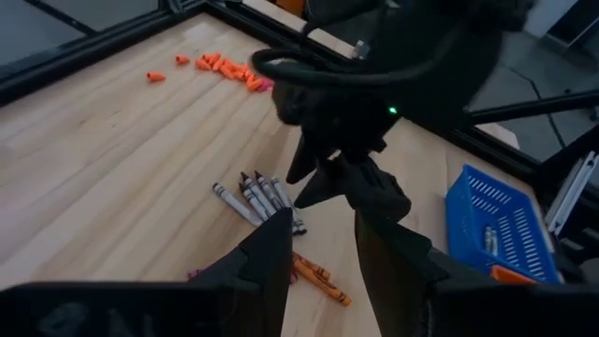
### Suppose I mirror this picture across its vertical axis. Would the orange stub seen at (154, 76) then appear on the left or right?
right

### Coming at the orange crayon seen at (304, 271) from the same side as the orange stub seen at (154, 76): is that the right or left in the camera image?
left

